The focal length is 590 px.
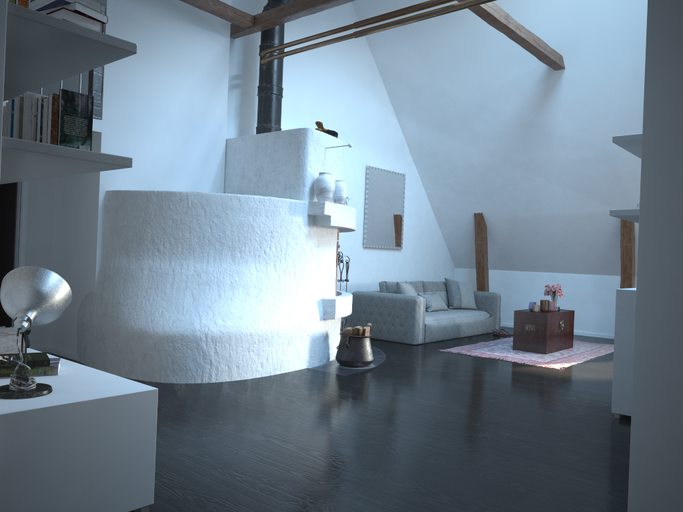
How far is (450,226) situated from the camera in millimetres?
10045

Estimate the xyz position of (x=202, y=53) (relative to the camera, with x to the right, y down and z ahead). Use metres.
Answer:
(-1.45, -2.11, 6.17)

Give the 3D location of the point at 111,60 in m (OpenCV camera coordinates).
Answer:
(-0.93, -0.79, 2.39)

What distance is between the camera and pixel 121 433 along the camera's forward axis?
2.29 meters

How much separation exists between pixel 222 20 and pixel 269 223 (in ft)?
8.21

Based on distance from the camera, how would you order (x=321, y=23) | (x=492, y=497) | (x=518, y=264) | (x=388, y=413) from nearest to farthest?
(x=492, y=497), (x=388, y=413), (x=321, y=23), (x=518, y=264)

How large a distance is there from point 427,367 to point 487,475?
2.96 metres

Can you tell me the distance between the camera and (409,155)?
9.44 meters

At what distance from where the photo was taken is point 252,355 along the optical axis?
16.6 feet

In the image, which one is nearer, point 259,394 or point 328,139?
point 259,394

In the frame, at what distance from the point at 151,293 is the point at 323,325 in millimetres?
1726

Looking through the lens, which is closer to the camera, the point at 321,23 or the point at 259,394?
the point at 259,394

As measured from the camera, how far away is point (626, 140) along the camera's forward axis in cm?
351

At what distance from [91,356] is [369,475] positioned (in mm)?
3343

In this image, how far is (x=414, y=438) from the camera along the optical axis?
11.7 ft

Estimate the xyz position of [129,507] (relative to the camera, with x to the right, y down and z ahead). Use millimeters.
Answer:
(-834, 989, 2329)

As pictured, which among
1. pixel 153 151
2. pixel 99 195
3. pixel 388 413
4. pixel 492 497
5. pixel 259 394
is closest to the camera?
pixel 492 497

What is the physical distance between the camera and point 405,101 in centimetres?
886

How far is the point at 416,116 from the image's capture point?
8.93m

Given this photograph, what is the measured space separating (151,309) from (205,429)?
1.67 metres

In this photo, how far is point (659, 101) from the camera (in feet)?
7.29

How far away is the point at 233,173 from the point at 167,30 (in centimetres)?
154

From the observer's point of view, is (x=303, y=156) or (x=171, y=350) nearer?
(x=171, y=350)
